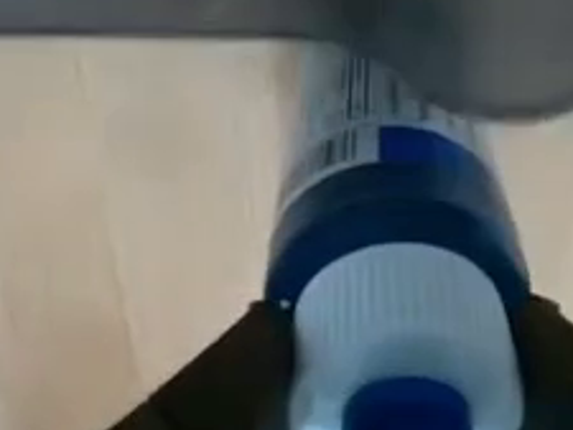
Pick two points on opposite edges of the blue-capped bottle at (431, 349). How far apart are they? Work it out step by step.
Real size ~ 2.3 cm
Edge pixels: (296, 344), (512, 353)
Size in the image = sqrt((512 - 296)**2 + (353 - 344)**2) = 216 px
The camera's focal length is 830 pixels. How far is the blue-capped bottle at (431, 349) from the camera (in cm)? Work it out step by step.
Distance from the camera = focal length * real size / size in the image = 830 * 2.3 / 216 = 8.8 cm
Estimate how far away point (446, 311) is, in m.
0.088
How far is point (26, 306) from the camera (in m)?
0.237
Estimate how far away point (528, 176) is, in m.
0.188
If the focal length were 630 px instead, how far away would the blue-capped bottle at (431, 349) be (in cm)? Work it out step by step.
Distance from the camera = focal length * real size / size in the image = 630 * 2.3 / 216 = 6.7 cm
